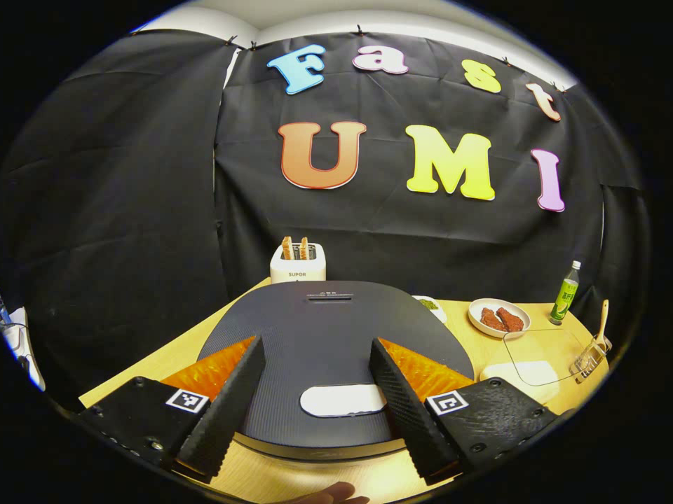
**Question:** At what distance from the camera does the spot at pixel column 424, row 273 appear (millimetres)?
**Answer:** 761 mm

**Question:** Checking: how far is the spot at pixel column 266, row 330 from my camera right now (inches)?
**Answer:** 7.1 in

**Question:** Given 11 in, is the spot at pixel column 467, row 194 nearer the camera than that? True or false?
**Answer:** False

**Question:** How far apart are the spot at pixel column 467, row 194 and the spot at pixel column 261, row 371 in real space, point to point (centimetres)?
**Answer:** 81.8 cm

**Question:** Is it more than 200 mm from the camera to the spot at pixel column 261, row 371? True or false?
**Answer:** False

